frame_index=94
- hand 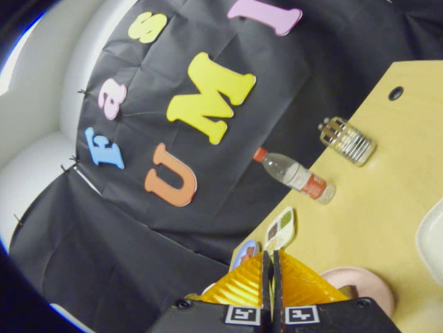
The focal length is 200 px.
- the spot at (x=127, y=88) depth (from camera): 87.7 cm
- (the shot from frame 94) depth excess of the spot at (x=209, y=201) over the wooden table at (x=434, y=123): 79.7 cm
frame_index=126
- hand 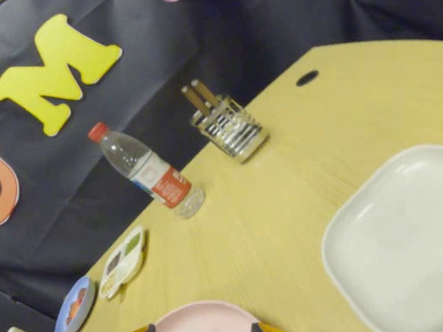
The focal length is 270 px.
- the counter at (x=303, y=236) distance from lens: 23.5 cm
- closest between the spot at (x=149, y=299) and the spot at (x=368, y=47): The spot at (x=149, y=299)
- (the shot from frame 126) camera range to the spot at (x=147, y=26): 66.3 cm
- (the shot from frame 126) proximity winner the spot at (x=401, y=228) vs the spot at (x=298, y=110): The spot at (x=401, y=228)
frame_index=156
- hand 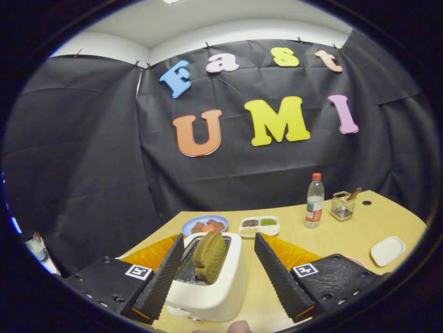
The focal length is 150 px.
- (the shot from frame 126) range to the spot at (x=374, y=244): 16.7 cm
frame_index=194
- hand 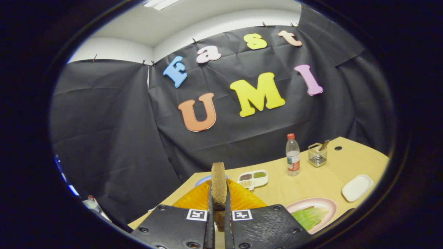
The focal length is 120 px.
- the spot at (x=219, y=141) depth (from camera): 86.1 cm
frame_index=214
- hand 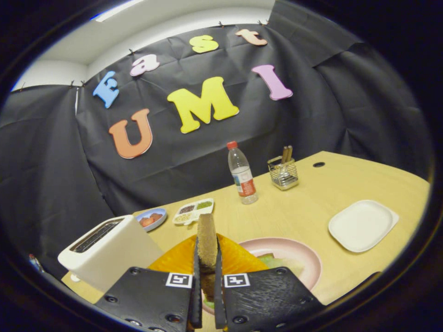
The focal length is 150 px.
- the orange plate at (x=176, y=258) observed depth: 8.4 cm
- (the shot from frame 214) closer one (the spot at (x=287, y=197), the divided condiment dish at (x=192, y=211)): The spot at (x=287, y=197)
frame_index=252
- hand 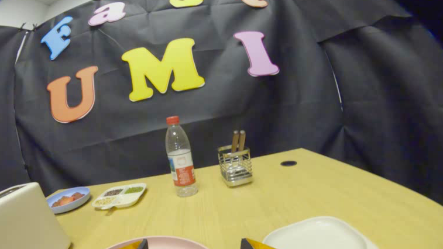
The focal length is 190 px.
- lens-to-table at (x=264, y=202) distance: 34.4 cm
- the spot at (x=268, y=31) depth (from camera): 87.6 cm
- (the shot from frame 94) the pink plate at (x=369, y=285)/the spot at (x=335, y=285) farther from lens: The spot at (x=335, y=285)
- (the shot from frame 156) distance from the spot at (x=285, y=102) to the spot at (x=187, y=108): 60.3 cm
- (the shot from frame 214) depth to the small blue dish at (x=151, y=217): 53.4 cm
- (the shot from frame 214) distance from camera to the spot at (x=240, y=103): 77.5 cm
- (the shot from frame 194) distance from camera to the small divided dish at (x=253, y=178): 51.7 cm
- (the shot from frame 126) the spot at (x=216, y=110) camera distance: 40.2 cm
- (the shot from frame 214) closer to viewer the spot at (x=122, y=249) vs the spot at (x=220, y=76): The spot at (x=122, y=249)
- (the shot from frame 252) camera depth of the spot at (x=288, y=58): 88.8 cm
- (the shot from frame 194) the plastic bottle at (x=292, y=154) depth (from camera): 40.9 cm
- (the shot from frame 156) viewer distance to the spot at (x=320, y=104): 68.7 cm
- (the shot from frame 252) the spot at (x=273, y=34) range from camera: 87.9 cm
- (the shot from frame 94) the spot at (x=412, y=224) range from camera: 16.8 cm
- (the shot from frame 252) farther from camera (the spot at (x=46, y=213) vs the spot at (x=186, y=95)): The spot at (x=186, y=95)
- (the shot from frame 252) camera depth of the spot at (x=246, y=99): 86.8 cm
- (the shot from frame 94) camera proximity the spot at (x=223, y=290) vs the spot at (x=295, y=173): The spot at (x=223, y=290)
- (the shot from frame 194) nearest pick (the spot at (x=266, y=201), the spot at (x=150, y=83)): The spot at (x=266, y=201)
